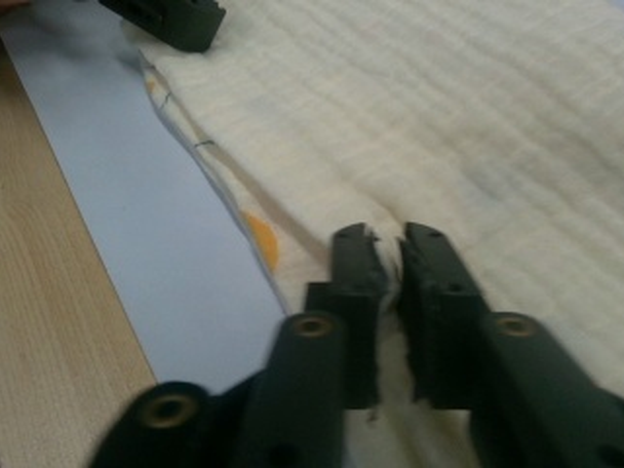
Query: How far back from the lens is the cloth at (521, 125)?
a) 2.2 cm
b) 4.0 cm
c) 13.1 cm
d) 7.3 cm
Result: c
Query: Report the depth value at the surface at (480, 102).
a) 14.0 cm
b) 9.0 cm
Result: a
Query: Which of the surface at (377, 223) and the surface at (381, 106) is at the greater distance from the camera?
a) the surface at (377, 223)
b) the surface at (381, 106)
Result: b
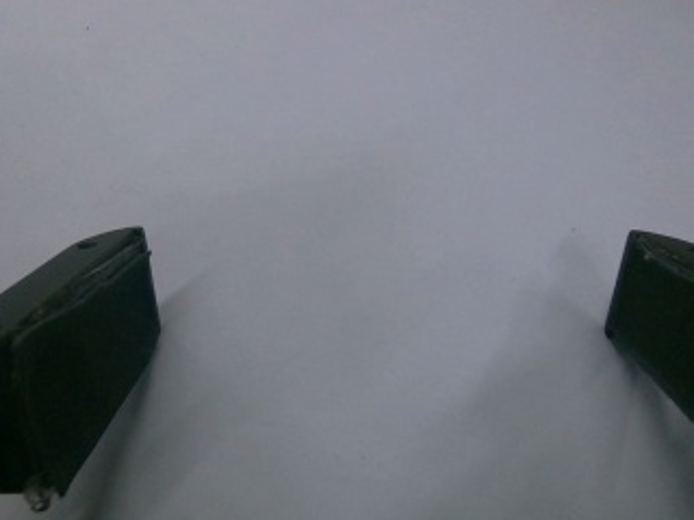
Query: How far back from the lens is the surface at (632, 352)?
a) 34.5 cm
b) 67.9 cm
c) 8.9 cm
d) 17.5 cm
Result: c
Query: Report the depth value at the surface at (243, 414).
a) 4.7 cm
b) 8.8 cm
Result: b
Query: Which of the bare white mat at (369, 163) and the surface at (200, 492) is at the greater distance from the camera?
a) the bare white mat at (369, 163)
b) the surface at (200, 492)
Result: a
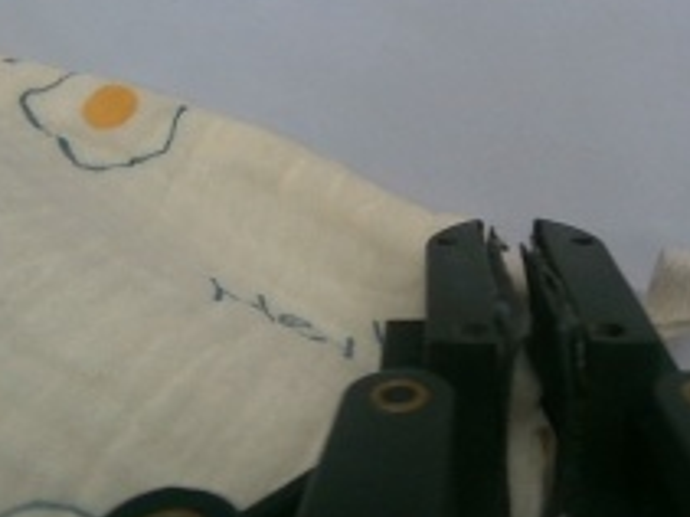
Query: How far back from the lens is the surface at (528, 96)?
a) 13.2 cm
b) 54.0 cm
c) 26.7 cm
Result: a
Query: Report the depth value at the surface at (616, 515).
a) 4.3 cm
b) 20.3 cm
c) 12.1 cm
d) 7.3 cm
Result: d
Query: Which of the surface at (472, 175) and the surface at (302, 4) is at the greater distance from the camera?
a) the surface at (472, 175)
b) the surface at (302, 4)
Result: b
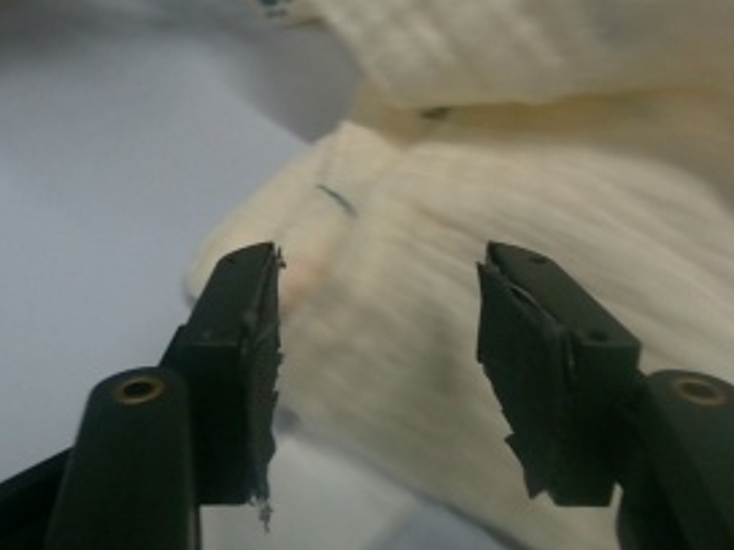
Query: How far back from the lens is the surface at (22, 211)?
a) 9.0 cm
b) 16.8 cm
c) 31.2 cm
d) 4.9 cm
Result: b
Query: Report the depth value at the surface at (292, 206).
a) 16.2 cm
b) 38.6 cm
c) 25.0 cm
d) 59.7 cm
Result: a
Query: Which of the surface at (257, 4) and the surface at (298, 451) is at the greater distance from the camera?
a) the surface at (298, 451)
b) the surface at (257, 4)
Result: b
